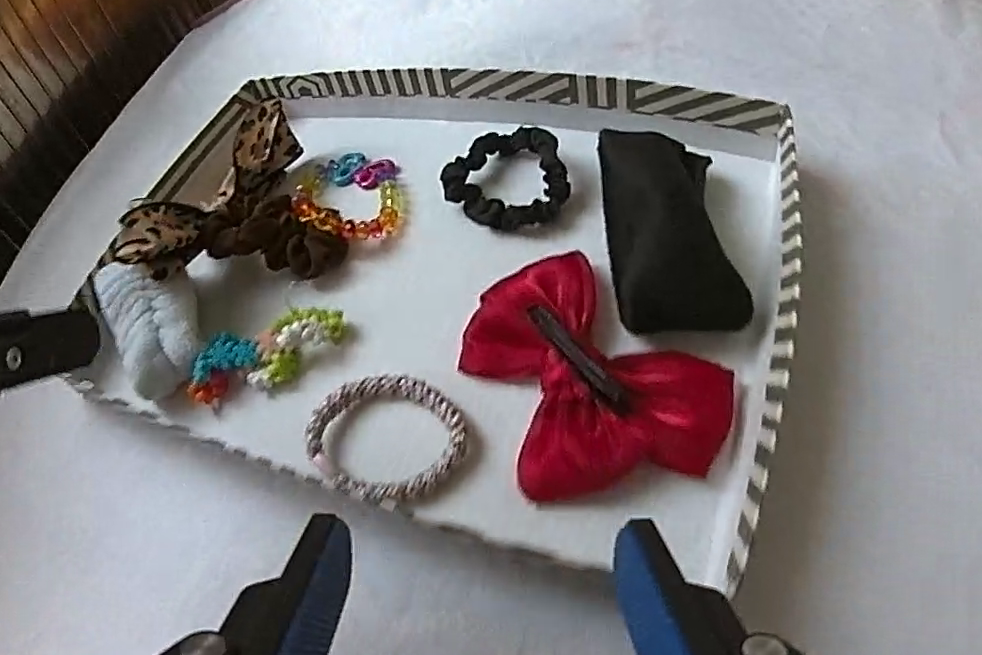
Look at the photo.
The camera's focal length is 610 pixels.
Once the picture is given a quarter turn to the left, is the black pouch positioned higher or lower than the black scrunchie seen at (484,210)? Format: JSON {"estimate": "higher"}
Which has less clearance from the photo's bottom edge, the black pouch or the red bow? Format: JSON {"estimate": "the red bow"}
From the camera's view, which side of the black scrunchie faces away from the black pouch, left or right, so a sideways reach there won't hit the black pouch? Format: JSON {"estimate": "left"}
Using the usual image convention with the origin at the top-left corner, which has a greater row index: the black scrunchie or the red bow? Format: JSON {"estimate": "the red bow"}
